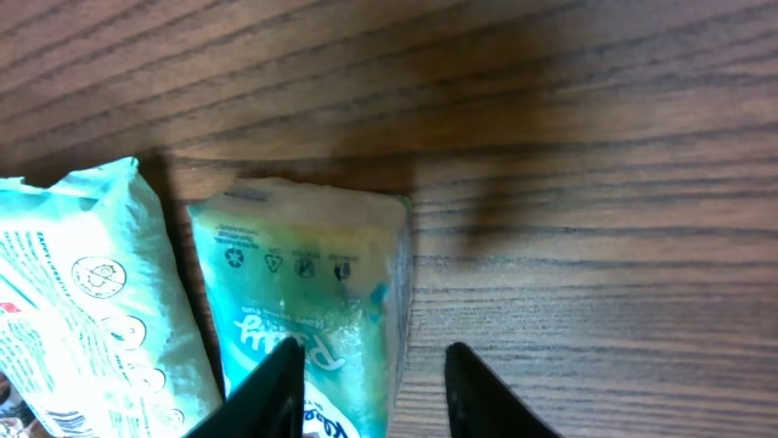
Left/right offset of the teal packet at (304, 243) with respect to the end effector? left: 0.017 m
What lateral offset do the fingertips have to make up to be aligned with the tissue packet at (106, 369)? left: 0.092 m
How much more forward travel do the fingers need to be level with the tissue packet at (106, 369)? 0.024 m
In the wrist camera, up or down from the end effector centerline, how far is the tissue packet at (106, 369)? down: 0.028 m
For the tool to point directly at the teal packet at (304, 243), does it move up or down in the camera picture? up
